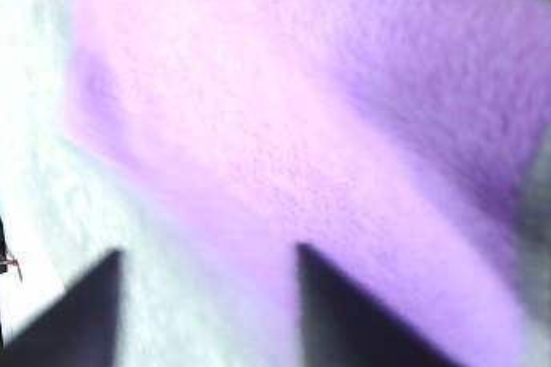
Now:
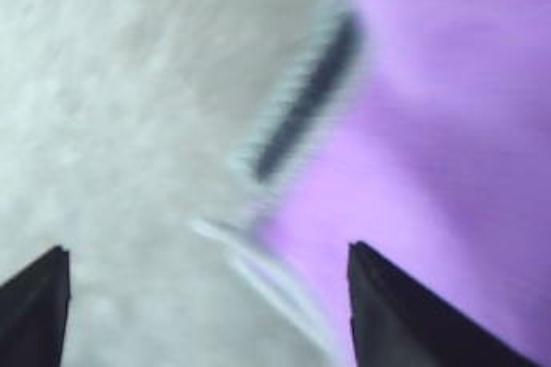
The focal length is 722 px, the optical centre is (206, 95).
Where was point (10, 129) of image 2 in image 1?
[15, 105]
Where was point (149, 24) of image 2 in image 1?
[41, 2]
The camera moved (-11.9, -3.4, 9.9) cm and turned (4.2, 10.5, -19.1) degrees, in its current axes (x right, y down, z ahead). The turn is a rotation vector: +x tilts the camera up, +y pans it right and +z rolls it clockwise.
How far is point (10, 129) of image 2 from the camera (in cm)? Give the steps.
Match in image 1: (15, 105)
Lens distortion: small
Corrected for the turn = (15, 105) rotated by (-4.2, -10.5, 19.1) degrees = (-134, 69)
Parallax in x = -134 − 10 = -144 px
Pixels from centre = -134 − 206 = -340 px
Depth = (focal length × move right − pixels from centre × move ahead) / parallax = (722 × (-11.9) − (-340) × 9.9) / (-144) = (-8591.8 − (-3366)) / (-144) = -5225.8 / (-144) = 36.3 cm
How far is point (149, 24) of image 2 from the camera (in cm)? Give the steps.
Match in image 1: (41, 2)
Lens distortion: small
Corrected for the turn = (41, 2) rotated by (-4.2, -10.5, 19.1) degrees = (-67, -23)
Parallax in x = -67 − 149 = -216 px
Pixels from centre = -67 − 206 = -273 px
Depth = (focal length × move right − pixels from centre × move ahead) / parallax = (722 × (-11.9) − (-273) × 9.9) / (-216) = (-8591.8 − (-2702.7)) / (-216) = -5889.1 / (-216) = 27.3 cm
